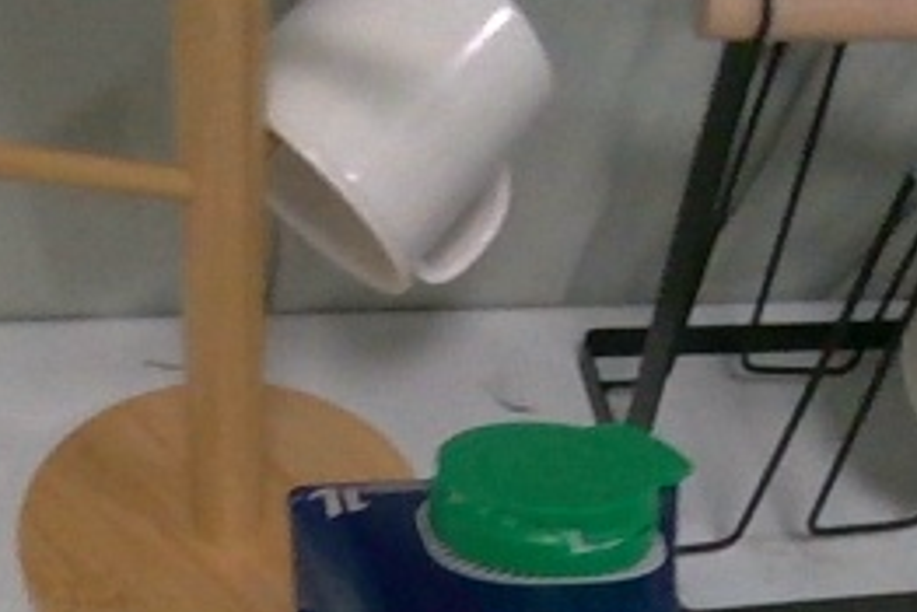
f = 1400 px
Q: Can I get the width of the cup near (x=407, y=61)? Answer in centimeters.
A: 8.2 cm
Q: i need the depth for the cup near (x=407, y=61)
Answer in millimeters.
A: 334 mm
